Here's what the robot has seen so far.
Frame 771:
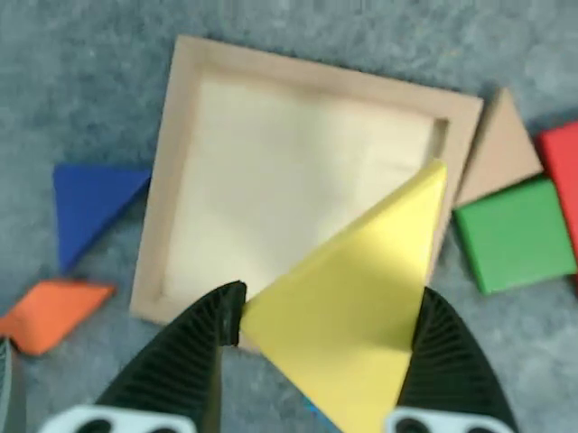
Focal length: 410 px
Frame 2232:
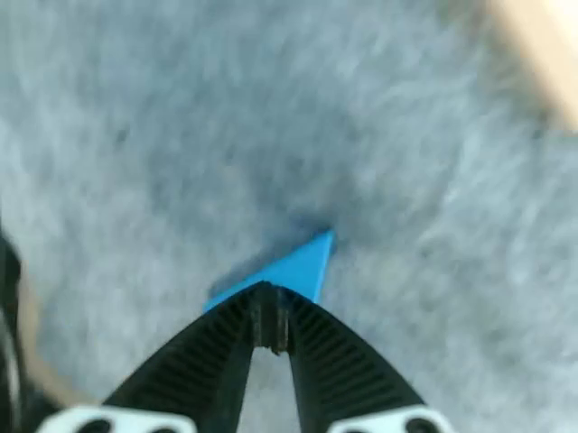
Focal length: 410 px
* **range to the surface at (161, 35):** 4.3 inches
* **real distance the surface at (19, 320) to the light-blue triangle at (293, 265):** 3.6 inches
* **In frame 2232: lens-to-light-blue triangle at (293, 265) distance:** 4.6 inches
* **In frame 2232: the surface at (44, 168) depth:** 4.7 inches
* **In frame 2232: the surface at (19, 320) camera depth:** 5.1 inches
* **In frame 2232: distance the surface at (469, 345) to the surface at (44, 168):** 5.4 inches
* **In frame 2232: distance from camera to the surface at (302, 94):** 4.4 inches
